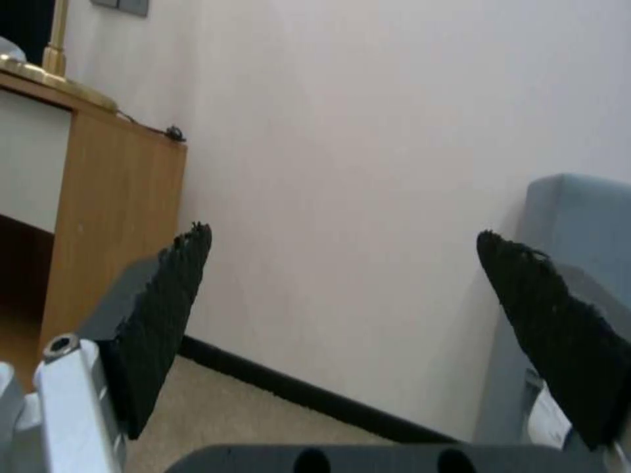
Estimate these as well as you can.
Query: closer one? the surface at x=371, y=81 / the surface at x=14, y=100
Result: The surface at x=14, y=100
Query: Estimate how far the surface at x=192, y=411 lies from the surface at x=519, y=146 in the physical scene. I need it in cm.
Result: 90.5 centimeters
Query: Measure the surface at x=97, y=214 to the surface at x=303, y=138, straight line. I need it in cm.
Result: 48.1 centimeters
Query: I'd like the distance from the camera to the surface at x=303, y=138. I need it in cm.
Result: 84.3 centimeters
